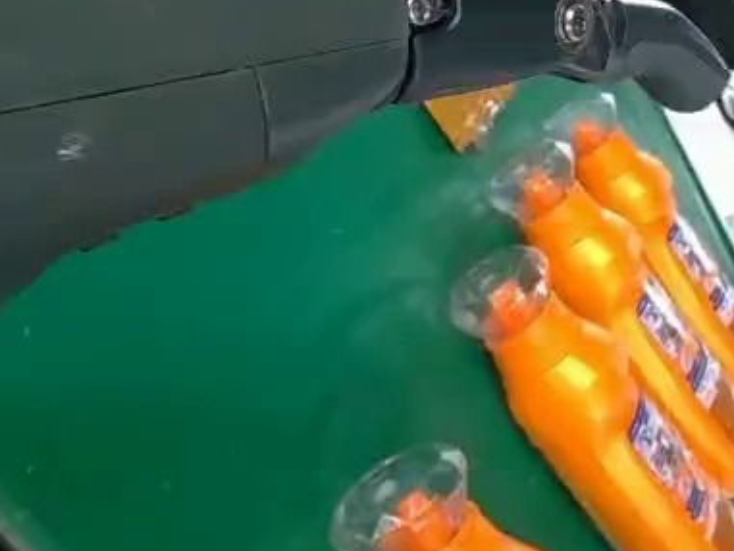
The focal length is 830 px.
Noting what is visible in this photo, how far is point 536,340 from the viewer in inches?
17.23

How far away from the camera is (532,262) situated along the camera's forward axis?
45.0 cm

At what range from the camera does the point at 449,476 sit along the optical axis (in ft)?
1.100

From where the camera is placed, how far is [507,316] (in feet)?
1.442

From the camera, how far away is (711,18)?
3.057 feet
